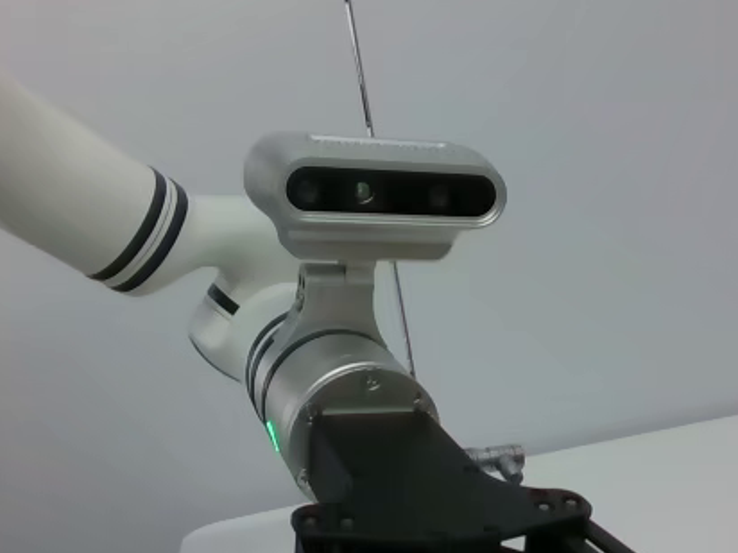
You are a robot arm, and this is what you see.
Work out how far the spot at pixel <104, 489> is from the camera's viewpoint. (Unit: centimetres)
about 84.9 cm
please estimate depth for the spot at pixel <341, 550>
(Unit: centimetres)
about 30.8 cm
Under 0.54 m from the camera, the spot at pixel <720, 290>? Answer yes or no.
no
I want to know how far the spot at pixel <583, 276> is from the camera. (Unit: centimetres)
about 82.2 cm
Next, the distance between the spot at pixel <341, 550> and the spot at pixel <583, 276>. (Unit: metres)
about 0.548 m
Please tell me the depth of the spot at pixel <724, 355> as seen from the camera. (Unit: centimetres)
about 83.7 cm
